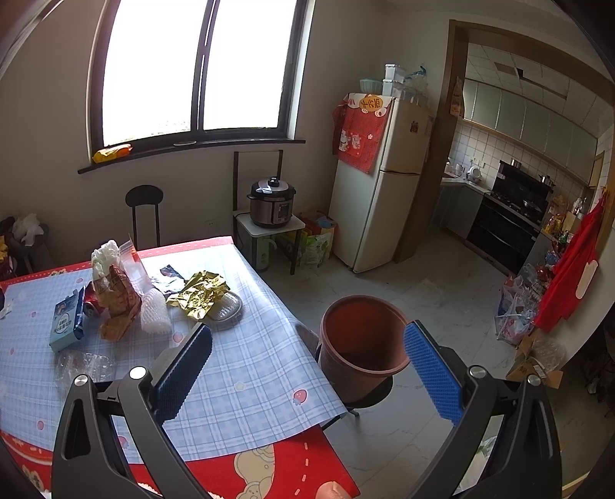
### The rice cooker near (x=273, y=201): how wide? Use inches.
11.0 in.

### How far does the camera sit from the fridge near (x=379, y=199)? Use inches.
59.7 in.

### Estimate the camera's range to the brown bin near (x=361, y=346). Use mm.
702 mm.

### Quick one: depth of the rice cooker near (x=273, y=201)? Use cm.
134.1 cm.

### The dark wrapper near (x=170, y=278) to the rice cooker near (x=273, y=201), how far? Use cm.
88.9 cm.

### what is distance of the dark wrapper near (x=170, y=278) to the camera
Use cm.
55.0 cm.

